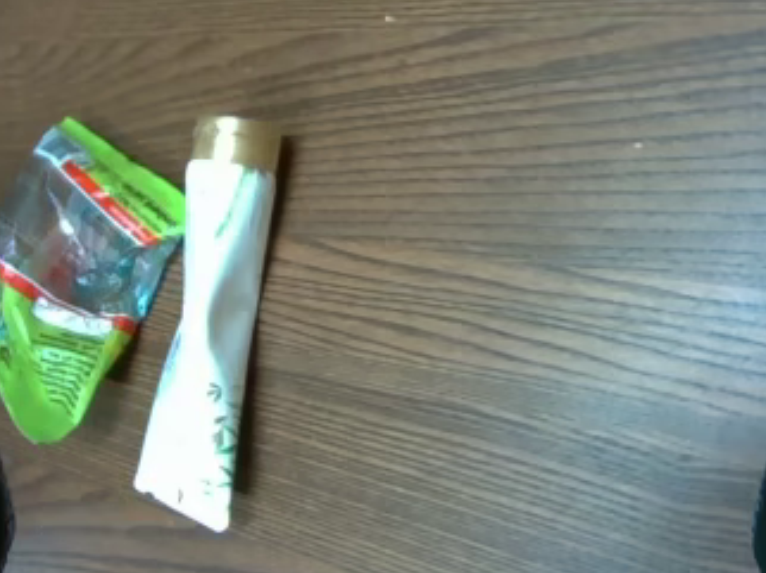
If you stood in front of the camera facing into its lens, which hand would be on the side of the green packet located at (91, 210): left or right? Right
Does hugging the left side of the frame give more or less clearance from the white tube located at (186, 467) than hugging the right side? Less
